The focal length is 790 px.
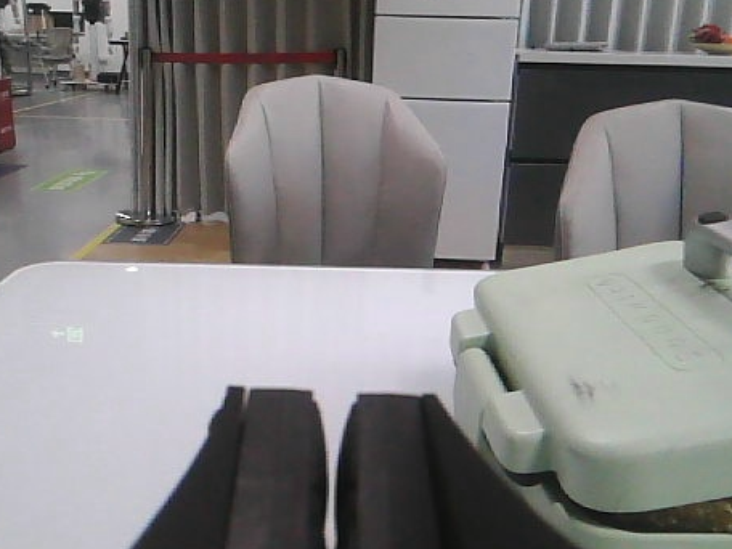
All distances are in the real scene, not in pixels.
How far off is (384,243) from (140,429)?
4.204ft

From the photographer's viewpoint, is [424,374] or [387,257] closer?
[424,374]

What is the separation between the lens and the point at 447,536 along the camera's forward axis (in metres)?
0.084

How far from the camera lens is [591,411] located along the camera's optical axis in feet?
1.237

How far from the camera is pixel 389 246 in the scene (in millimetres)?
1792

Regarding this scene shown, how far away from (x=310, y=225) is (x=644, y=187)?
2.382 ft

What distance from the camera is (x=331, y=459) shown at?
51.1 cm

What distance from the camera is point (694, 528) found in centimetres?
36.2

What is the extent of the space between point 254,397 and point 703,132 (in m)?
1.460

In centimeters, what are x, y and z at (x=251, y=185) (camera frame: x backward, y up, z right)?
(-164.7, 18.8, -24.2)

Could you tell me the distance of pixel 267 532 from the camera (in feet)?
0.273

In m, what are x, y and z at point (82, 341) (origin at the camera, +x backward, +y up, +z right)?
(-0.687, -0.058, -0.249)

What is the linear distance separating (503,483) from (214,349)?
0.609 meters

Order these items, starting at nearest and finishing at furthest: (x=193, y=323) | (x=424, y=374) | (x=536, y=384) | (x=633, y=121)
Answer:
(x=536, y=384)
(x=424, y=374)
(x=193, y=323)
(x=633, y=121)

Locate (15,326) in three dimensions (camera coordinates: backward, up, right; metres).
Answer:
(-0.715, -0.048, -0.321)

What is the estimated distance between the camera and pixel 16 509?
0.449 meters

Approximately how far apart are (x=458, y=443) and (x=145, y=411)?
50.4 cm

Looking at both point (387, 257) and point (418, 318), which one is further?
point (387, 257)

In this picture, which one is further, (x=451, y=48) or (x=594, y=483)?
(x=451, y=48)

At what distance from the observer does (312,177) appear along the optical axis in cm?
177.0

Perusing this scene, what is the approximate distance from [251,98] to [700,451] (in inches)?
58.98

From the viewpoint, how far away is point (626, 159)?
4.556 feet

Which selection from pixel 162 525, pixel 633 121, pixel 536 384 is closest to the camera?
pixel 162 525
